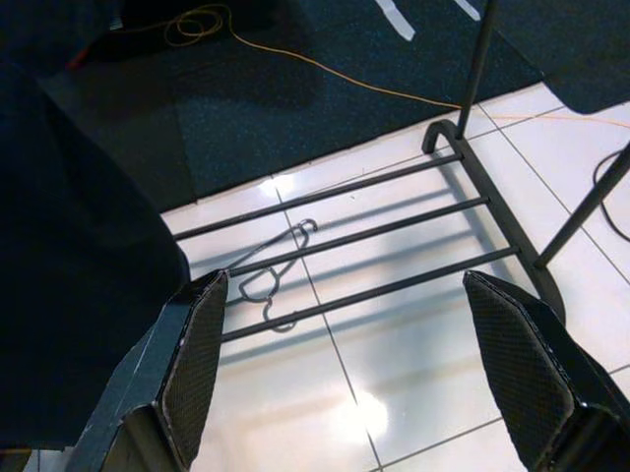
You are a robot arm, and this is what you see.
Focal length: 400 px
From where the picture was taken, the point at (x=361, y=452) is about 619 millimetres away.
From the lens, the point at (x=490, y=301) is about 99 millimetres away.
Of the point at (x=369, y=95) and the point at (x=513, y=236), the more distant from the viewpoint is the point at (x=369, y=95).
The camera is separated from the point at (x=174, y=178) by 949 millimetres.
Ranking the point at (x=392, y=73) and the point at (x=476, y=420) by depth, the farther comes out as the point at (x=392, y=73).
